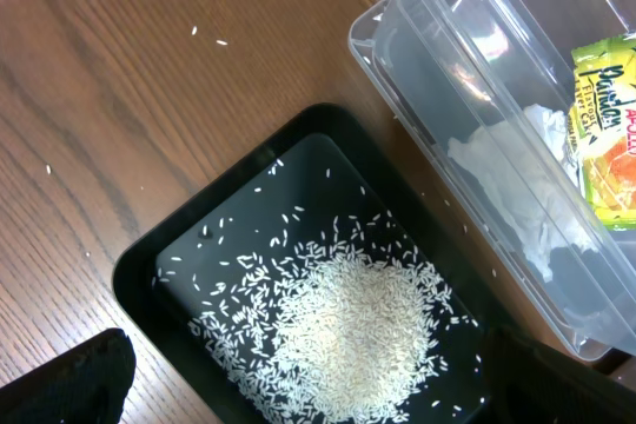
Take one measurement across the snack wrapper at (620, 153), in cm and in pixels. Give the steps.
True size ≈ 13.1 cm
Opposite edges: (611, 38), (627, 228)
Apparent size = √((627 - 611)² + (228 - 38)²) = 191 px
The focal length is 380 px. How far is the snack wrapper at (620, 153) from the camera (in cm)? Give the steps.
Distance = focal length · true size / apparent size = 380 · 13.1 / 191 = 26.1 cm
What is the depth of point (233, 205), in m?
0.275
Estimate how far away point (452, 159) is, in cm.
29.1
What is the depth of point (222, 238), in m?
0.273
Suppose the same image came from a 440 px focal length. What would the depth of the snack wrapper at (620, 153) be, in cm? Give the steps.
Distance = focal length · true size / apparent size = 440 · 13.1 / 191 = 30.2 cm
